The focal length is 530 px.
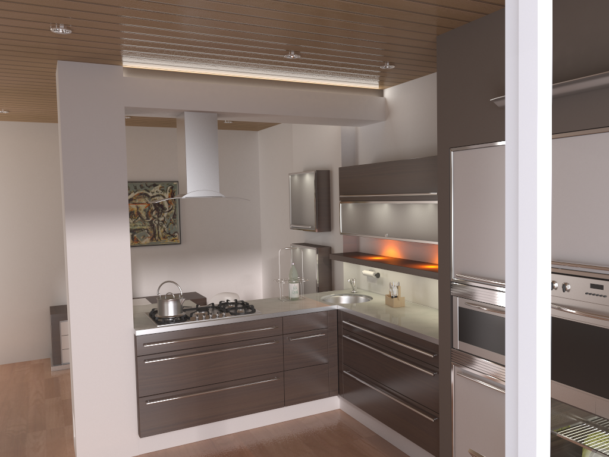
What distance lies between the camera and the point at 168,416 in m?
3.72

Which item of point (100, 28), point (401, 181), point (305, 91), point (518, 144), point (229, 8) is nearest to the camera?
point (518, 144)

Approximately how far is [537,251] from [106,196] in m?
3.42

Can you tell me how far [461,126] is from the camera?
115 inches

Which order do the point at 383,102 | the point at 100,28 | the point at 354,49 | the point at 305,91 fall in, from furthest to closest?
1. the point at 383,102
2. the point at 305,91
3. the point at 354,49
4. the point at 100,28

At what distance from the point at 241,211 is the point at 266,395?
3.43 metres

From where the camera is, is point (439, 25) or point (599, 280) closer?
point (599, 280)

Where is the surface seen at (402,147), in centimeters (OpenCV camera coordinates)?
(81, -66, 434)

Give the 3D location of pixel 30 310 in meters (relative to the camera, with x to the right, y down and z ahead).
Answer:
(-3.12, 0.93, 6.00)

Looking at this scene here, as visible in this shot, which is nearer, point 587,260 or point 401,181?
point 587,260

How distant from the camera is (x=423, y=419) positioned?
3380 mm

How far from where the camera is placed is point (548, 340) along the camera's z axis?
53cm

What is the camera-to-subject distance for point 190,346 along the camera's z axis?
12.4 ft

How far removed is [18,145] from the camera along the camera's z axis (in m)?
5.88

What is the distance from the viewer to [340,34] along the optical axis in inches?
117

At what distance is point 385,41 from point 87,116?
1.98m

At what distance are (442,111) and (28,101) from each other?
370 cm

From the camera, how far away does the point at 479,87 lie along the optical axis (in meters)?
2.78

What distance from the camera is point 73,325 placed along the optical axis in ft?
11.5

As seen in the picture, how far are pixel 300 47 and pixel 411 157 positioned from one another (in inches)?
57.9

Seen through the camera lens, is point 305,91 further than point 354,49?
Yes

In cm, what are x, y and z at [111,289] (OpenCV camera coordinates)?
(-131, 42, 359)

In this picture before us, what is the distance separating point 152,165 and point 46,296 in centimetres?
196
